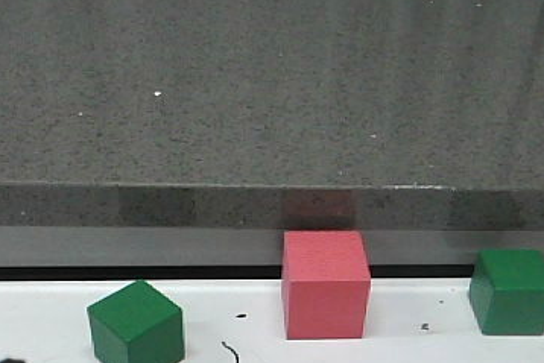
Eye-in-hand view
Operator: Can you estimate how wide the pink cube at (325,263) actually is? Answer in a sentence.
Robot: The pink cube at (325,263) is approximately 2.5 in in width.
